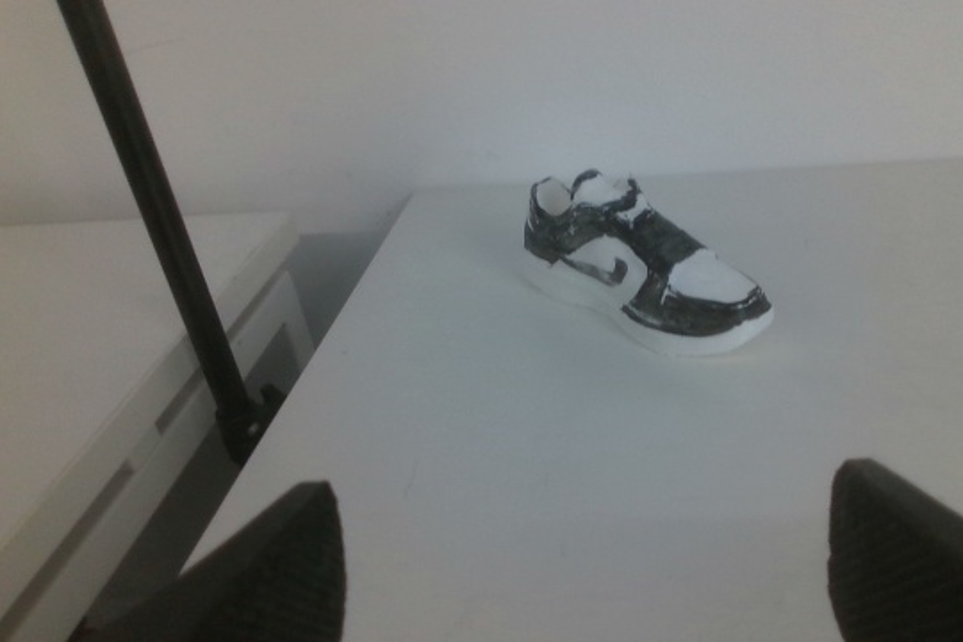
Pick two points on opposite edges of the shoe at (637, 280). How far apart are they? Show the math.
Real size ≈ 6.3 cm
Endpoints: (615, 323), (669, 220)
Apparent size = √((669 − 615)² + (323 − 220)²) = 116 px
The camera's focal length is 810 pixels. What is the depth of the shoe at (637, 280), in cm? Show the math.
Depth = focal length × real size / apparent size = 810 × 6.3 / 116 = 44.0 cm
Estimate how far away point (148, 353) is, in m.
0.476
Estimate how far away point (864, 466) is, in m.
0.112
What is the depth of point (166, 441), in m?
0.472
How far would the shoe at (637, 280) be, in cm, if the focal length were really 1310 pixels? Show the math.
Depth = focal length × real size / apparent size = 1310 × 6.3 / 116 = 71.1 cm
